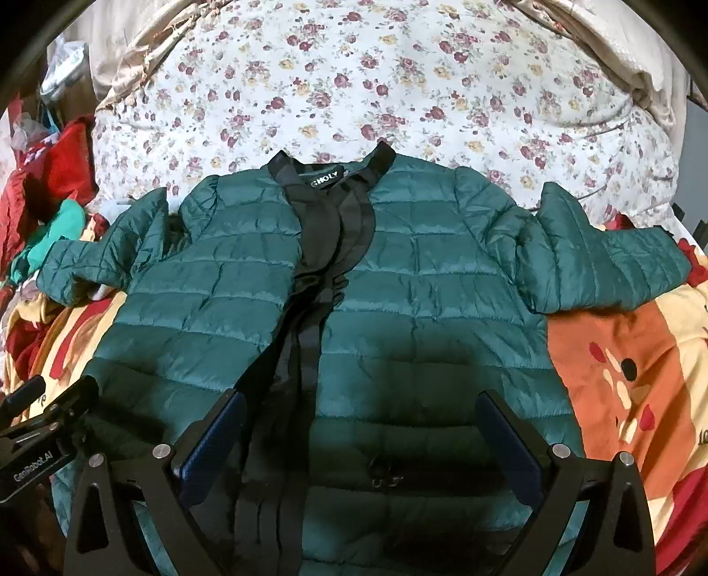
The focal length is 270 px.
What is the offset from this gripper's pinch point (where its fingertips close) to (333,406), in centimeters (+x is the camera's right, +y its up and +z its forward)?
(-1.6, -2.2, 3.8)

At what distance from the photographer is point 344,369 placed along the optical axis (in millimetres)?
185

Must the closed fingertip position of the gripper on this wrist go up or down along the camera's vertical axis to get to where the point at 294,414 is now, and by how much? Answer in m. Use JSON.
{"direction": "down", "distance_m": 0.027}

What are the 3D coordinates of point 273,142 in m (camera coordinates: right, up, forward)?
(-0.134, 0.276, 0.365)

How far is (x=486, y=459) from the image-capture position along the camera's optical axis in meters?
0.138

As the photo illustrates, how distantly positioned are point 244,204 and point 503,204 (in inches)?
13.16

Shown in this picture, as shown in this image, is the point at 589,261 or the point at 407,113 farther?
the point at 407,113

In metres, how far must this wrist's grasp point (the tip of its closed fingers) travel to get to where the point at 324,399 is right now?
0.050

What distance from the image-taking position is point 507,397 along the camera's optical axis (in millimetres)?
164

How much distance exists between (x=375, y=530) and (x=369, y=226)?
0.271m

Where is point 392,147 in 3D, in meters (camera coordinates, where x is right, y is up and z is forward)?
(0.053, 0.247, 0.350)

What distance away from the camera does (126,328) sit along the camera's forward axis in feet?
0.684

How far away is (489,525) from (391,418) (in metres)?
0.095

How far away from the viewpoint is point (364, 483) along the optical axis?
0.133 metres

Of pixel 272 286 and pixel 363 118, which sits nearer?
pixel 272 286

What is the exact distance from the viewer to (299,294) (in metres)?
0.233

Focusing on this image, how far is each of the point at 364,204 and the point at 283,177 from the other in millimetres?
120

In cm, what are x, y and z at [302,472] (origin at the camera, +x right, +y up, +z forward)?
(-3.1, -9.2, 13.8)

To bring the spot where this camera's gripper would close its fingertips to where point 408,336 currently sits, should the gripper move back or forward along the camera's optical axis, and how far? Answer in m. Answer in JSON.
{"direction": "forward", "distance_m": 0.075}

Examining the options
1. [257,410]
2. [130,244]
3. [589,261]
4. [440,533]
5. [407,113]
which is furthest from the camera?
[407,113]

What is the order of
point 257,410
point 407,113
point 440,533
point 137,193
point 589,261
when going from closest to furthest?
point 440,533, point 257,410, point 589,261, point 407,113, point 137,193

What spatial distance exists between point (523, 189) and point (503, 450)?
41.2cm

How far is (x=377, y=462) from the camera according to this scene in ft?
0.462

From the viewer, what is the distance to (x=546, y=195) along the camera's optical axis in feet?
0.767

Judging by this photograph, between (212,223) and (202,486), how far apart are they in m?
0.339

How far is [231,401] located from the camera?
3.77 inches

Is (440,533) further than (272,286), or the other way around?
(272,286)
